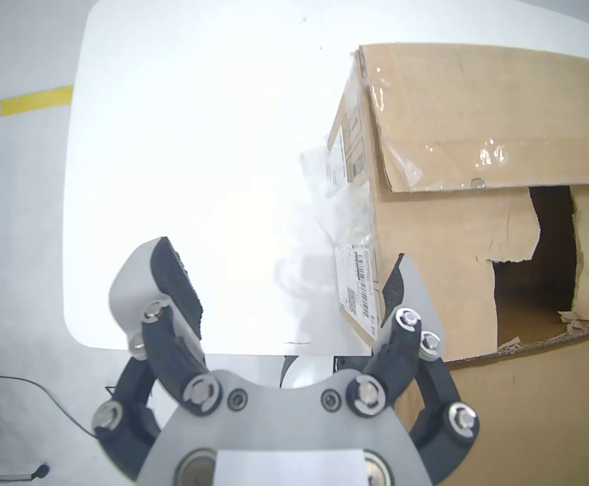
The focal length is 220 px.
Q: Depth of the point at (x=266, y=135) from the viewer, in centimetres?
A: 31.8
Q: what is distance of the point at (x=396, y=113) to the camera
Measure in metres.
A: 0.149
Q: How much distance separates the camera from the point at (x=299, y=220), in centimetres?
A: 31.6
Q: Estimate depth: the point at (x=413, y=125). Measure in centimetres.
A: 14.9
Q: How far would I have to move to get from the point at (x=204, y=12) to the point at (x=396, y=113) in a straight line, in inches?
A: 15.1
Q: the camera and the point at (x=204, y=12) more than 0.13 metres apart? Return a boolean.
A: true
